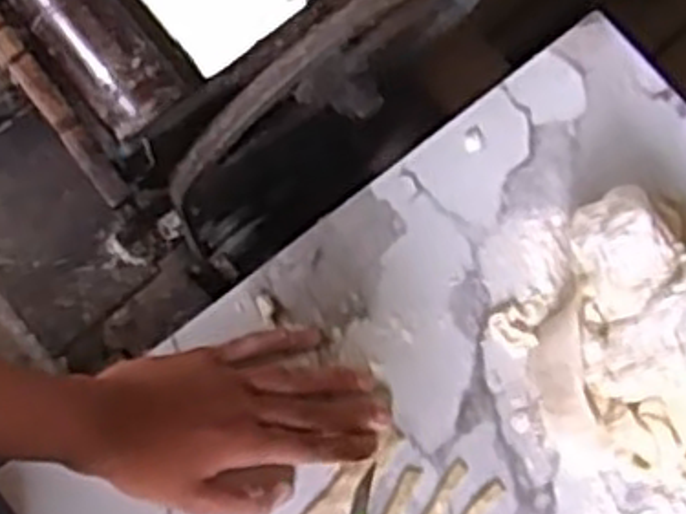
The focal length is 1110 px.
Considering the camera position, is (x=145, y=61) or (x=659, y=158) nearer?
(x=145, y=61)

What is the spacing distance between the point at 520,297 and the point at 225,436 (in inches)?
8.22

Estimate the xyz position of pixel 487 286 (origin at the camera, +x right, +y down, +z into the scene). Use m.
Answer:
(0.086, 0.018, 0.703)

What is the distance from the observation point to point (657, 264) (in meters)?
0.670

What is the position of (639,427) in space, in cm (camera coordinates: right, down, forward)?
(16.7, 9.8, 67.6)

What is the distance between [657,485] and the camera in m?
0.688

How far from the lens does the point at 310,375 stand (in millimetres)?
641

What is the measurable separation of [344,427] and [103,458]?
0.486 ft

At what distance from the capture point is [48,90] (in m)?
0.670

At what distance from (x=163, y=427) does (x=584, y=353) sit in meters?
0.251

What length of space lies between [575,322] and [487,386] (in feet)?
0.209

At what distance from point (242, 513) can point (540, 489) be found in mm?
182

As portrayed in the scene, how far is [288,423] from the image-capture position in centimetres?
63.3

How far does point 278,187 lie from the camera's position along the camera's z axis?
1.021 m

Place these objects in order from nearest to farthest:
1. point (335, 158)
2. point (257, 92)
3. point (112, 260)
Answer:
point (257, 92)
point (112, 260)
point (335, 158)

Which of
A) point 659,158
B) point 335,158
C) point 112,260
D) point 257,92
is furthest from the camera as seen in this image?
point 335,158

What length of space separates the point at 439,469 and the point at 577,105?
0.828 ft

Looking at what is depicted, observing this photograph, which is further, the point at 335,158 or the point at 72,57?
the point at 335,158

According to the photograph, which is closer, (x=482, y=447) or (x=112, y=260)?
(x=482, y=447)

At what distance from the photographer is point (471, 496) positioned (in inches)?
26.38

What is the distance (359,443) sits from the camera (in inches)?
25.72

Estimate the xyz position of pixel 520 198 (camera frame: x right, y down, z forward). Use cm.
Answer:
(10.8, -3.6, 72.1)

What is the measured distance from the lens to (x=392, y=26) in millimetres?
687
